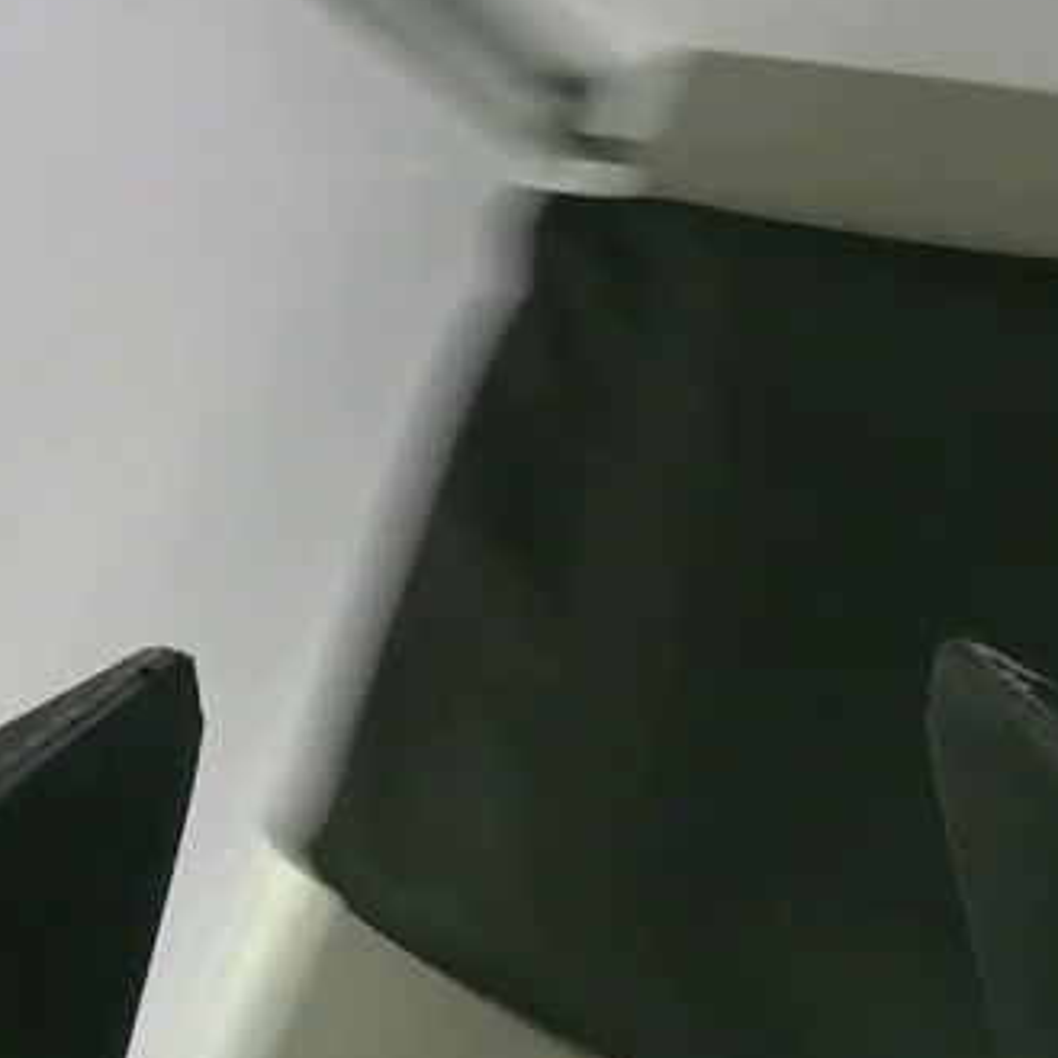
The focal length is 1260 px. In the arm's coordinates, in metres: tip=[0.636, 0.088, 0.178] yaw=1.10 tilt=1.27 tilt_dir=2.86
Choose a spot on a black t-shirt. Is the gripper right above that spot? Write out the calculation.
Black t-shirt: pixel (889, 709)
Spot straight below the gripper: (913, 802)
Gap right in the image ≈ -0.003 m
Gap up in the image ≈ 0.020 m
Image right, in the arm's axes = (cos(yaw), sin(yaw)) = (cos(1.10), sin(1.10)) = (0.454, 0.891)
Image up, in the arm's axes = (-sin(yaw), cos(yaw)) = (-0.891, 0.454)
Move = gap right * image right + gap up * image up = -0.003 * (0.454, 0.891) + 0.020 * (-0.891, 0.454) = (-0.019, 0.006) m
New position = tip + move = (0.636, 0.088) + (-0.019, 0.006) = (0.617, 0.094) m
Length of the move = sqrt((-0.019)^2 + 0.006^2) = 0.01992 m
Lined up (within 0.02 m)? 0.01992 < 0.02, so yes
